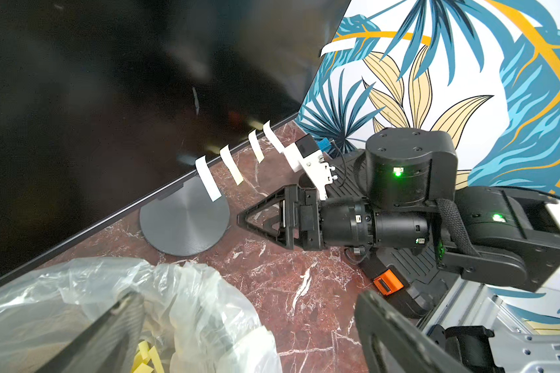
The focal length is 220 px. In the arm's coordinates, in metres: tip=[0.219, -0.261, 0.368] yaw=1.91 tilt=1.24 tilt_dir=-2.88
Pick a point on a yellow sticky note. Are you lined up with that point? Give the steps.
Yellow sticky note: pixel (154, 354)
Where the gripper would land if it went straight down: (218, 341)
Offset right in the image ≈ -0.061 m
Offset up in the image ≈ 0.014 m (as if seen from straight overhead; perspective puts the point's pixel below the landing spot)
Image right, in the arm's axes = (cos(yaw), sin(yaw)) = (cos(1.91), sin(1.91)) = (-0.333, 0.943)
Image up, in the arm's axes = (-sin(yaw), cos(yaw)) = (-0.943, -0.333)
Move = offset right * image right + offset up * image up = -0.061 * (-0.333, 0.943) + 0.014 * (-0.943, -0.333) = (0.007, -0.062) m
New position = tip + move = (0.219, -0.261) + (0.007, -0.062) = (0.226, -0.323) m
Distance to move = sqrt(0.007^2 + (-0.062)^2) = 0.062 m
Lined up (within 0.02 m)? 0.062 >= 0.02, so no
